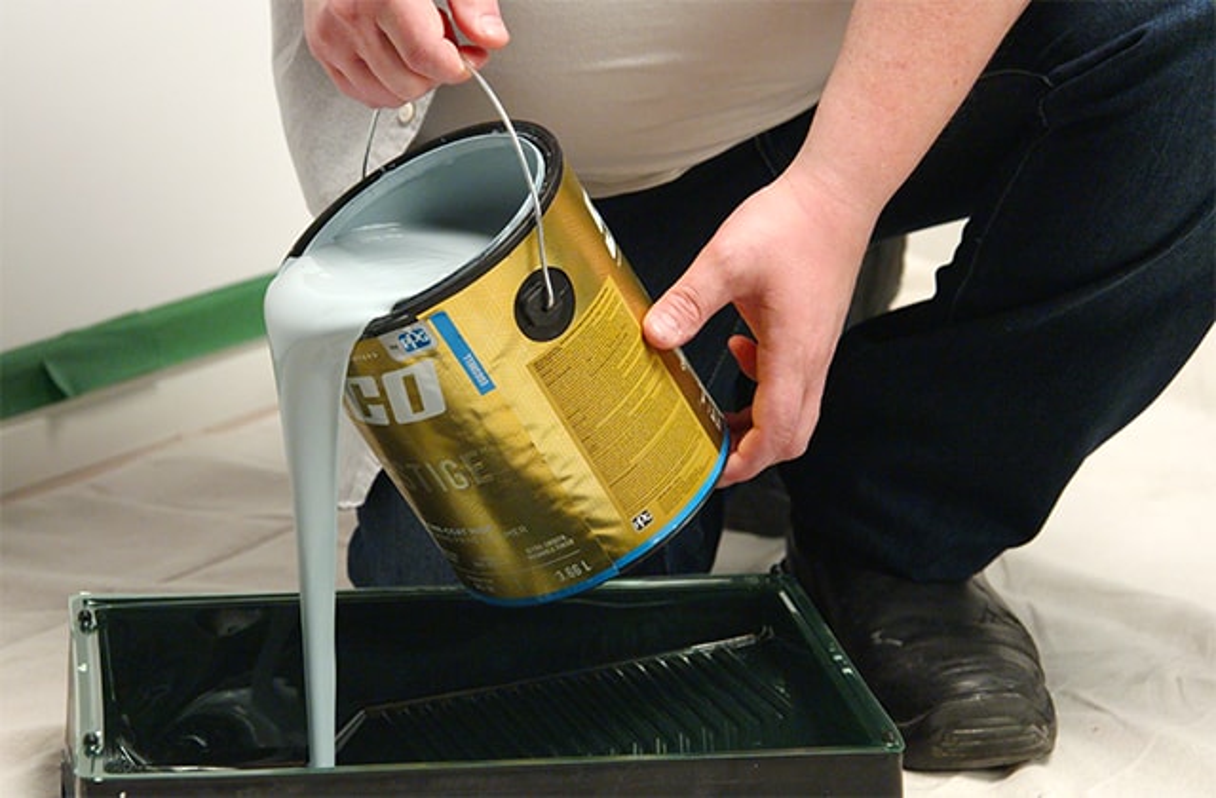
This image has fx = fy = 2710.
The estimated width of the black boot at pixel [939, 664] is 0.11 meters.
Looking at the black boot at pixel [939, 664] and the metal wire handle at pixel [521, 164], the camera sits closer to the metal wire handle.
